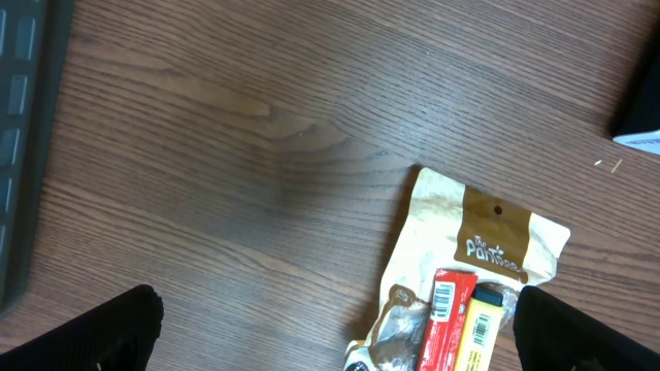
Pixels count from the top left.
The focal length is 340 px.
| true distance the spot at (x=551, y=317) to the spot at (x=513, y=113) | 24.1 cm |
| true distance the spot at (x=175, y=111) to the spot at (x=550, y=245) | 34.0 cm |
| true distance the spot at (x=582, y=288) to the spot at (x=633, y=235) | 6.4 cm |
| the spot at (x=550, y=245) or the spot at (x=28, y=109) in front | the spot at (x=28, y=109) |
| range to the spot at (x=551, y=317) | 7.4 cm |
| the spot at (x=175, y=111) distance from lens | 27.3 cm |
